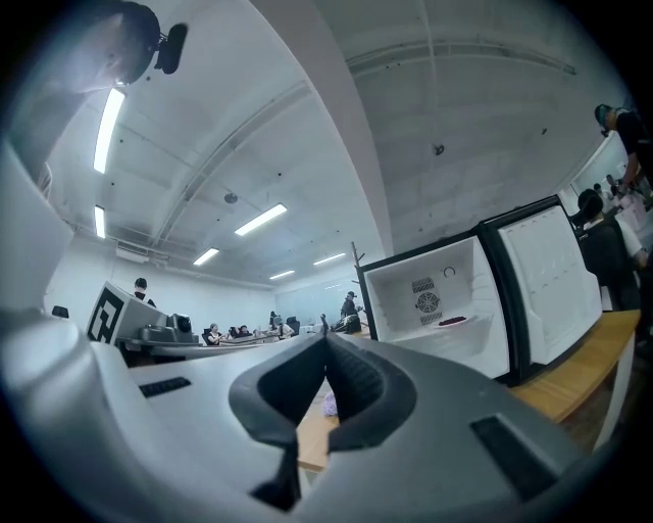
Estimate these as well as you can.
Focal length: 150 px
Query: Which is nearest the camera out of pixel [191, 227] and pixel [408, 338]?
Result: pixel [408, 338]
Query: So how far away from us is pixel [389, 241] in this picture in feet? Round it.
Result: approximately 9 ft
Query: From the camera, how far is pixel [360, 156] in feet? Round it.
Result: approximately 3 ft
Query: nearer the camera? pixel [263, 335] or pixel [304, 140]
Result: pixel [304, 140]
Query: Under 24 ft from the camera, pixel [464, 199]? (yes/no)
Result: yes
Query: From pixel [464, 199], how far is pixel [304, 140] in feet? Round it.
Result: approximately 15 ft
